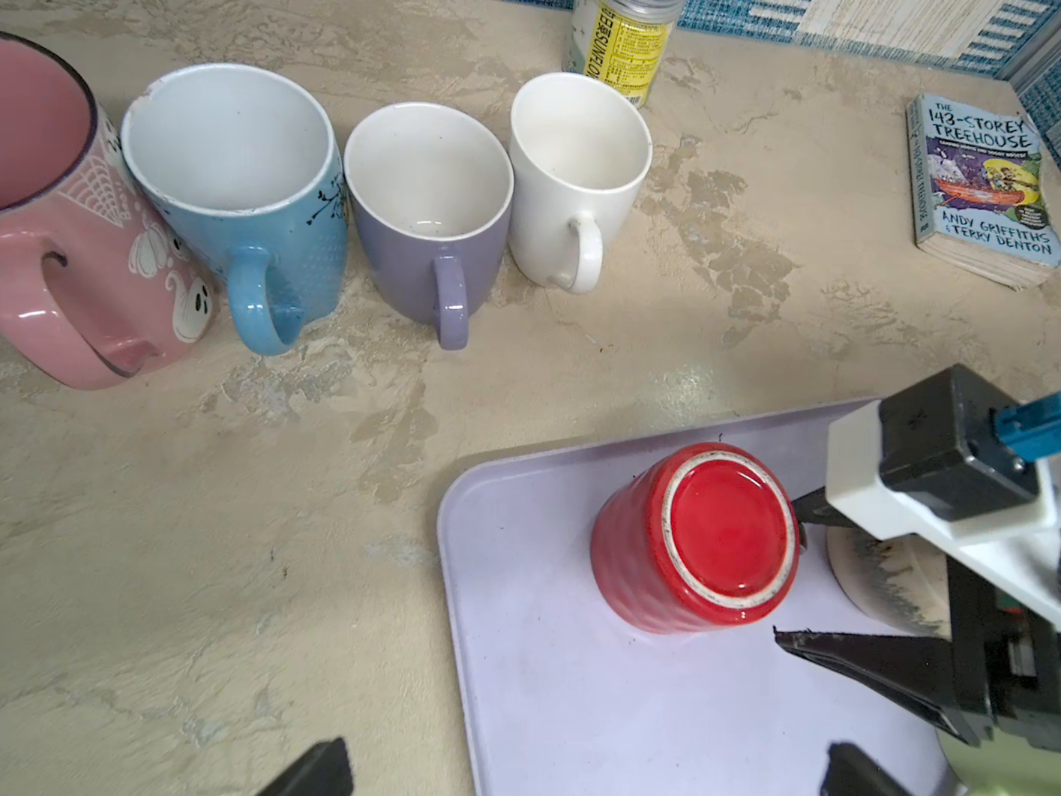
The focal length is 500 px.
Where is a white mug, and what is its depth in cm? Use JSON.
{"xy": [578, 129], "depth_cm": 31.9}
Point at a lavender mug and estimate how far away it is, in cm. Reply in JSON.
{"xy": [428, 166], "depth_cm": 30.9}
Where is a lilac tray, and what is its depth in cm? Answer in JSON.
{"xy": [648, 748], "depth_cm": 27.6}
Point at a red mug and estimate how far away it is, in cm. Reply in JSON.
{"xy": [698, 533], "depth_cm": 22.5}
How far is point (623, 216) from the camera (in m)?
0.300
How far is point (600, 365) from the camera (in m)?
0.353
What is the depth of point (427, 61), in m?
0.410
